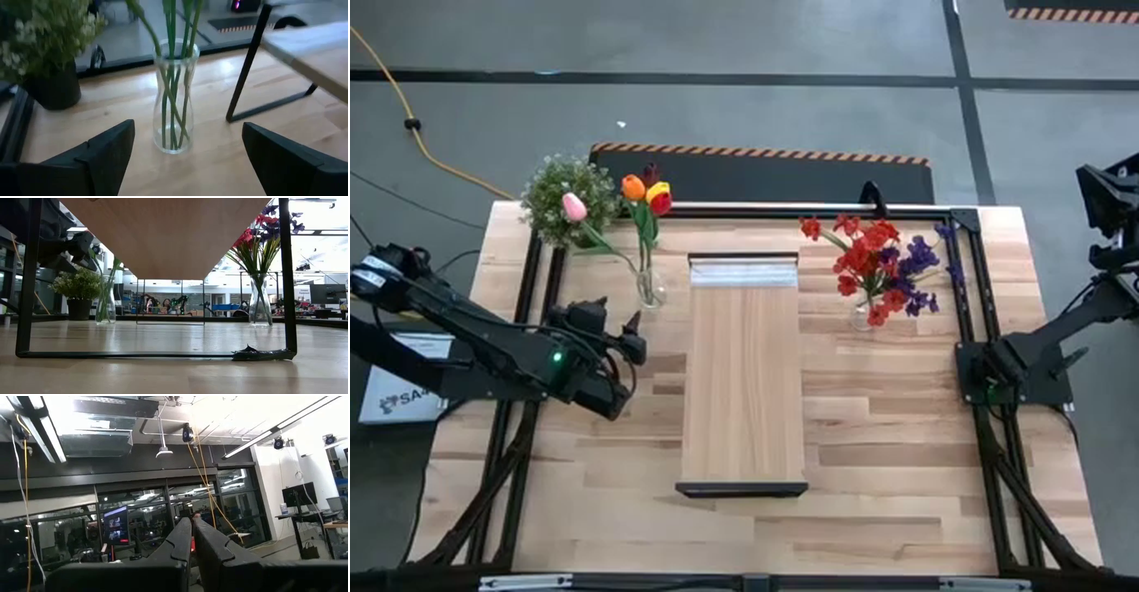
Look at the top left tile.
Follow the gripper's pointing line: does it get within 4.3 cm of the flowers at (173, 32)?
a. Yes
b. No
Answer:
b. No
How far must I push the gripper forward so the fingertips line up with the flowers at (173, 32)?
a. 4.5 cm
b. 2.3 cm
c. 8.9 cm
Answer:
c. 8.9 cm
